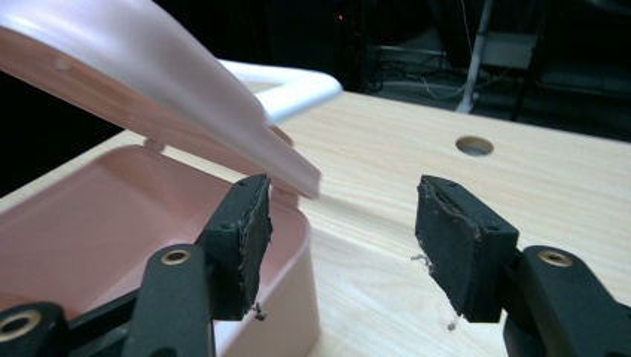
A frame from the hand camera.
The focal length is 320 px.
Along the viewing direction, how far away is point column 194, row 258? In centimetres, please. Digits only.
6.6
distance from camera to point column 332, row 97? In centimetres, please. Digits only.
17.1
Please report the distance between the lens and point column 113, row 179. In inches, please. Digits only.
11.5
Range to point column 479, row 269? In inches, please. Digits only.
2.8
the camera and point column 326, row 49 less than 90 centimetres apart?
no
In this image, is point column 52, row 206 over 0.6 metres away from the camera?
no
